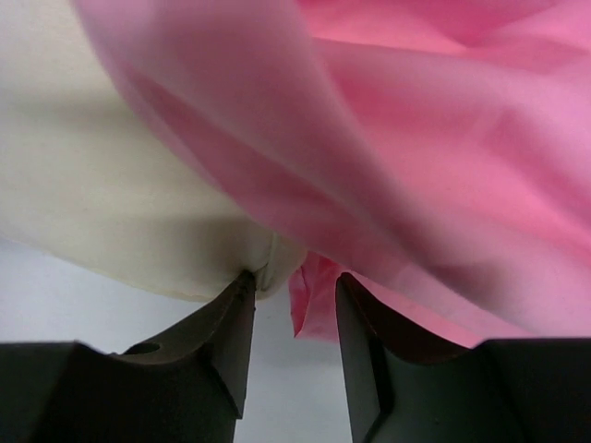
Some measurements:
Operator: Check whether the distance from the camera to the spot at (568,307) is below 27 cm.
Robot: Yes
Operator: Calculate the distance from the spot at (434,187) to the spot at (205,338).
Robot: Roughly 11 cm in a straight line.
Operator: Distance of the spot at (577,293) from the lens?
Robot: It's roughly 15 cm from the lens.
